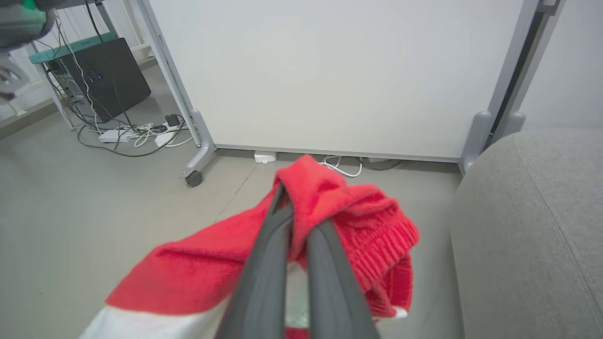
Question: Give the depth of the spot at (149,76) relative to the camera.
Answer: Approximately 253 cm.

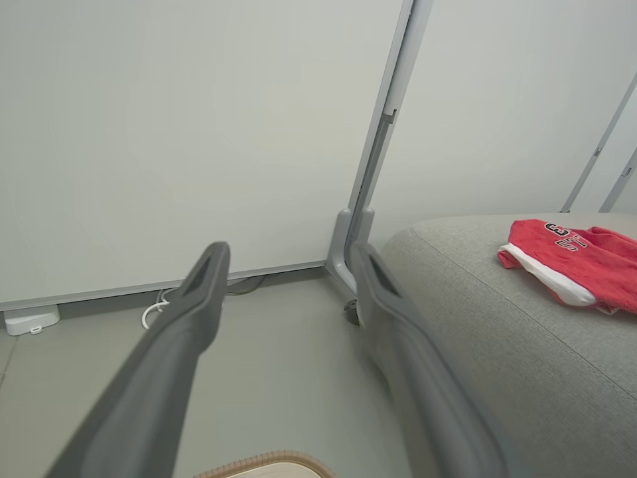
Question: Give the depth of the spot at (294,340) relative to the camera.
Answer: Approximately 75 cm.

